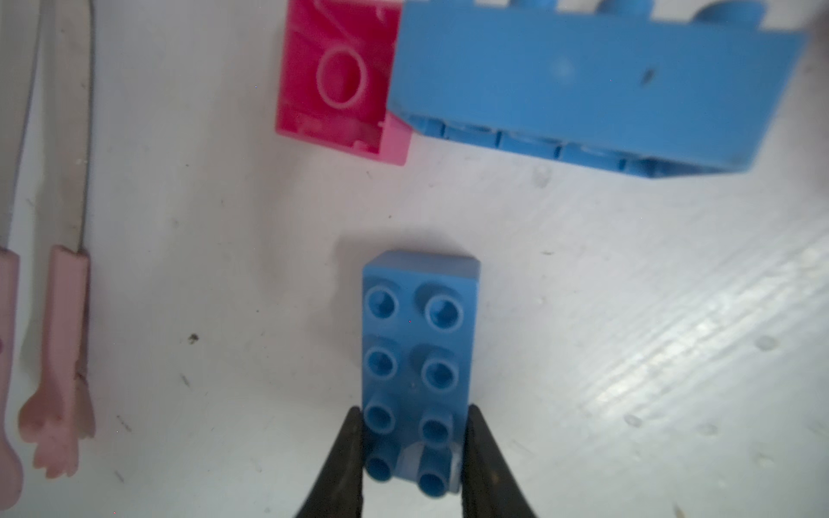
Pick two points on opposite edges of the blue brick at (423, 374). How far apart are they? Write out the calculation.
Actual size ≈ 3.0 cm
Edge pixels: (362, 370), (470, 377)
Size in pixels = sqrt((470 - 362)^2 + (377 - 370)^2) = 108 px
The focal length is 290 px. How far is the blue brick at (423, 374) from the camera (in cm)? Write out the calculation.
Distance from the camera = focal length * actual size / size in pixels = 290 * 3.0 / 108 = 8.1 cm
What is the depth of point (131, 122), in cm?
12.2
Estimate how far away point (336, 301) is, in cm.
11.0
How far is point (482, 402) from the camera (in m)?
0.101
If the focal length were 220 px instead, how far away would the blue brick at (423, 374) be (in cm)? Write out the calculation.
Distance from the camera = focal length * actual size / size in pixels = 220 * 3.0 / 108 = 6.1 cm
